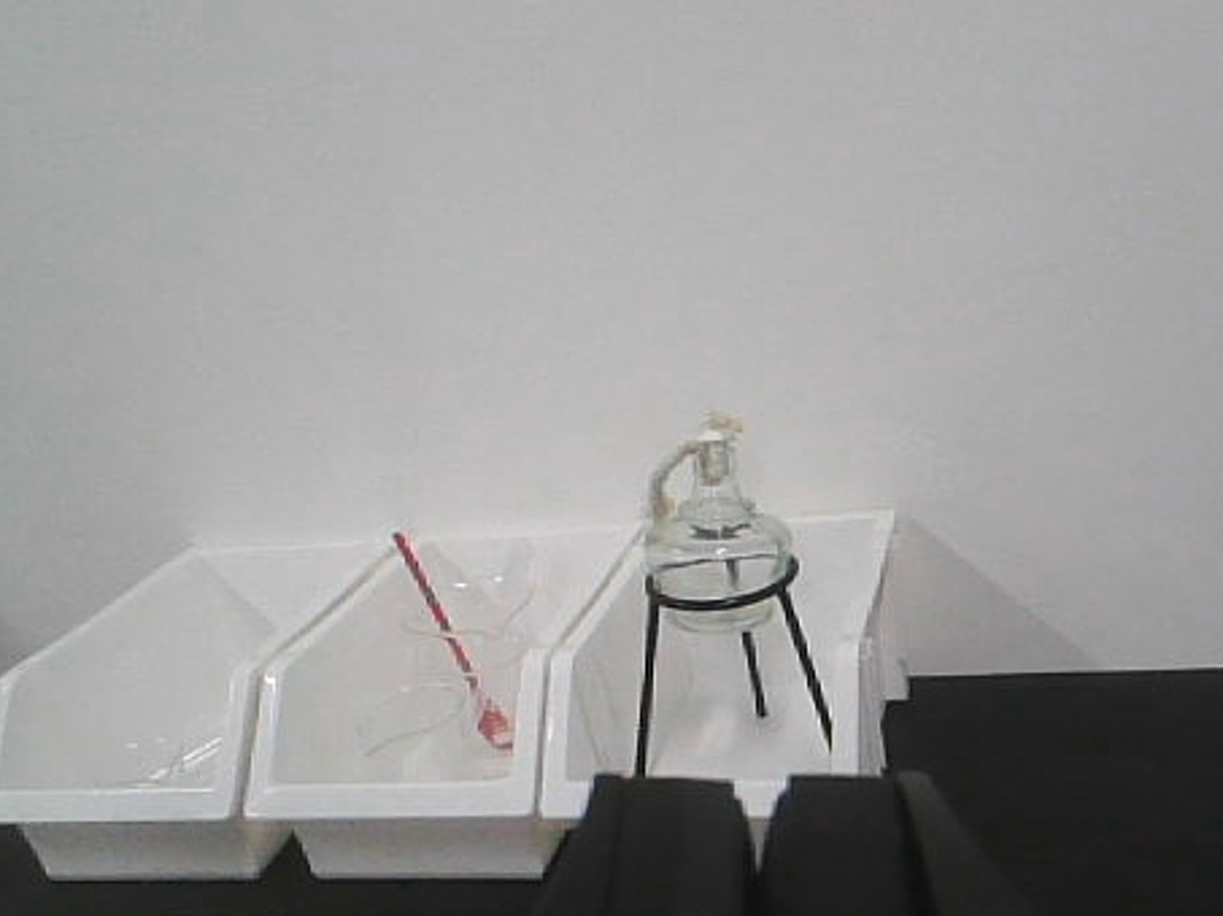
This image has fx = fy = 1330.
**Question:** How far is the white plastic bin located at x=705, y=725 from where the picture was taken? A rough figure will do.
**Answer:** Looking through the camera, the white plastic bin located at x=705, y=725 is about 800 mm away.

